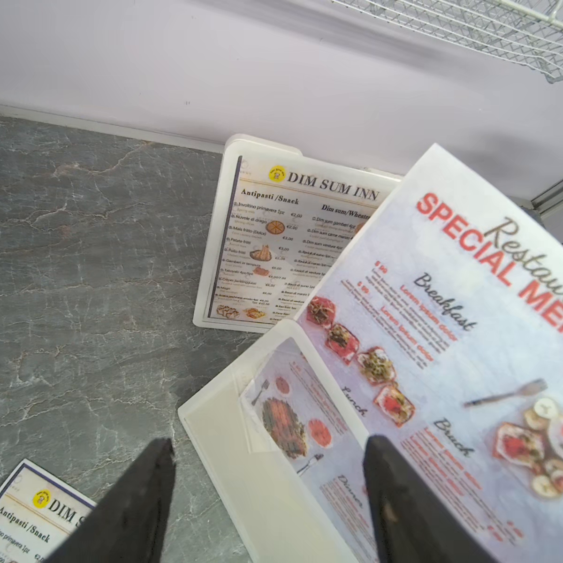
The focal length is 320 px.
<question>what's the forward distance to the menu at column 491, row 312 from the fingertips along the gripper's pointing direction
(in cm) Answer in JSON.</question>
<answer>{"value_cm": 5.9}</answer>
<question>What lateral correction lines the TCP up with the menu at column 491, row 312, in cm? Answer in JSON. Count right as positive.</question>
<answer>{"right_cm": 10.4}</answer>
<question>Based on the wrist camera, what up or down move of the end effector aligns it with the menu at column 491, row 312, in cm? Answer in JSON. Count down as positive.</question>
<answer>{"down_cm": -1.0}</answer>
